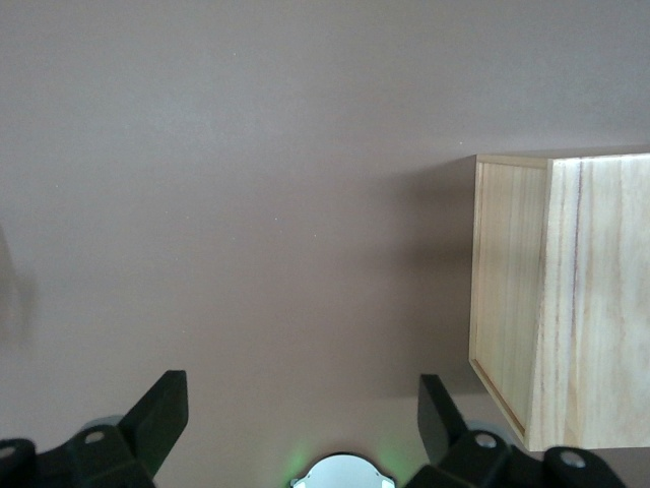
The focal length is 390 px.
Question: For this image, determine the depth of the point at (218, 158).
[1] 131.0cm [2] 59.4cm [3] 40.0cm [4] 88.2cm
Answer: 2

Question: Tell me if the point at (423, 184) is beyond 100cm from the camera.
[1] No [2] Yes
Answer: 1

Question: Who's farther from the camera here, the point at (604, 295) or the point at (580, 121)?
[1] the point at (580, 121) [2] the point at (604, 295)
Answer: 1

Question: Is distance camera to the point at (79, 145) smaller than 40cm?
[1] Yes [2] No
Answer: 2

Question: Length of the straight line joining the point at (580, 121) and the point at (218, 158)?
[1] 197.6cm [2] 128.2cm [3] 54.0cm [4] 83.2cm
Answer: 3

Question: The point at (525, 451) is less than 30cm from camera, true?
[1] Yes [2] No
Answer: 2

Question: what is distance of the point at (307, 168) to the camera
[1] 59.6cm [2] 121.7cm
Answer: 1

